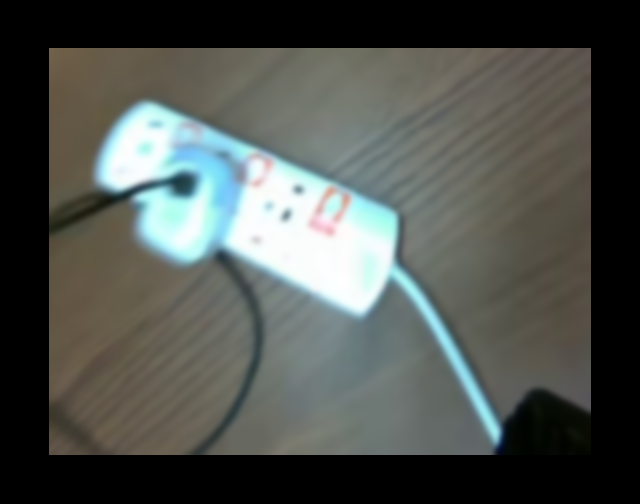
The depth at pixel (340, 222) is 33 centimeters.
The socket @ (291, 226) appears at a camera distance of 34 centimeters.
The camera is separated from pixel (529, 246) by 34 centimeters.
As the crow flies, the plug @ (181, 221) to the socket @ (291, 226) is 7 centimeters.
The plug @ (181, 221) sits 32 centimeters from the camera.
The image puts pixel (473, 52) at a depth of 34 centimeters.
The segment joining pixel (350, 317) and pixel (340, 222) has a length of 7 centimeters.
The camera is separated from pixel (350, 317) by 36 centimeters.
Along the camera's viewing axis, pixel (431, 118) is 35 centimeters out.
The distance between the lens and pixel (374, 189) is 36 centimeters.
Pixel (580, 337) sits 34 centimeters from the camera.
